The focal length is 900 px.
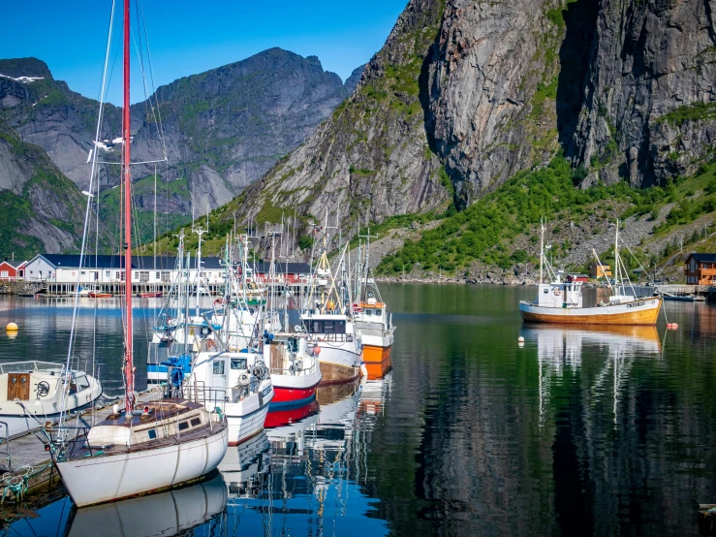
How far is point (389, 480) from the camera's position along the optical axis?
129 ft

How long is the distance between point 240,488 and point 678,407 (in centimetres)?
3139

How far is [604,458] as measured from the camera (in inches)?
1708

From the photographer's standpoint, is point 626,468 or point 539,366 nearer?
point 626,468

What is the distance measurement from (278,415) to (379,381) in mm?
18343

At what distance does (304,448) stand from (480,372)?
30.2 m

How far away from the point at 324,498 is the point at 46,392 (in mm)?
17138

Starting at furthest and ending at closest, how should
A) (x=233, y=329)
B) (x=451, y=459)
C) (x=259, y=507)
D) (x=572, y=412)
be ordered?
(x=233, y=329) → (x=572, y=412) → (x=451, y=459) → (x=259, y=507)

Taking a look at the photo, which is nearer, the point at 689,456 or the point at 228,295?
the point at 689,456

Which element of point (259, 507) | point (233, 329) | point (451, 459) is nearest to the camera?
point (259, 507)

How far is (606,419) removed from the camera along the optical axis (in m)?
53.1

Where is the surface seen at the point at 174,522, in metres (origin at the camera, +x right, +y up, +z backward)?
(-6.82, -9.47, -33.44)

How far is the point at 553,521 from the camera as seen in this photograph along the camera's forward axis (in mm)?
33812

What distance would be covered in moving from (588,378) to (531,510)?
37.0 meters

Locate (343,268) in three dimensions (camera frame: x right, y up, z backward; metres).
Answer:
(-1.29, -0.04, -79.94)

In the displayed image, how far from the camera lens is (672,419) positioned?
53094 mm

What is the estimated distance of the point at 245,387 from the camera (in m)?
44.0

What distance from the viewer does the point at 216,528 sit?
33.5 meters

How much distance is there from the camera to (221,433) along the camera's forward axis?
3719 centimetres

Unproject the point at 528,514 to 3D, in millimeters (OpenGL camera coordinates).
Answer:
(6565, -9456, -34562)

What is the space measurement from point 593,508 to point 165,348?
158 feet

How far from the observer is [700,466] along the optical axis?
137ft
